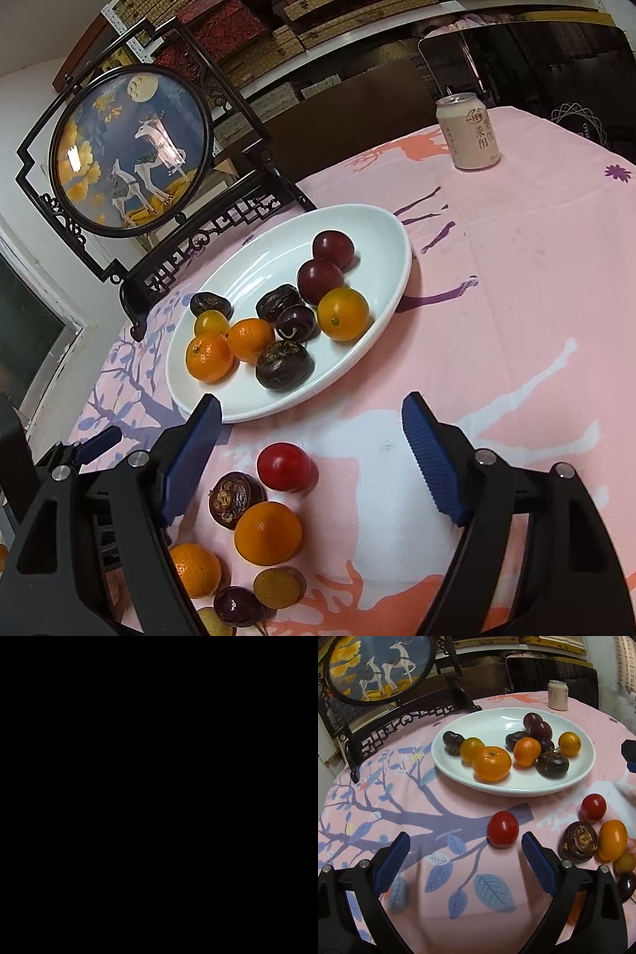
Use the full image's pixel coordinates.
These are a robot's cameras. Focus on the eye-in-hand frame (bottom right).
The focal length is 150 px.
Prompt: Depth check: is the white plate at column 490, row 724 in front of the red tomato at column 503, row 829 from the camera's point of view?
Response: no

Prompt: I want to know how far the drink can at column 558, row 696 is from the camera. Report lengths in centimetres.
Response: around 31.6 centimetres

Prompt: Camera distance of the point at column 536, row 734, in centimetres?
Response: around 21.0 centimetres

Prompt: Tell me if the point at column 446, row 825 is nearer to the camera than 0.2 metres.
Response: yes

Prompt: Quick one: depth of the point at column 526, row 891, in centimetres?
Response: around 10.3 centimetres

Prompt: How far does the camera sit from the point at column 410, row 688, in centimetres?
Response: around 29.1 centimetres

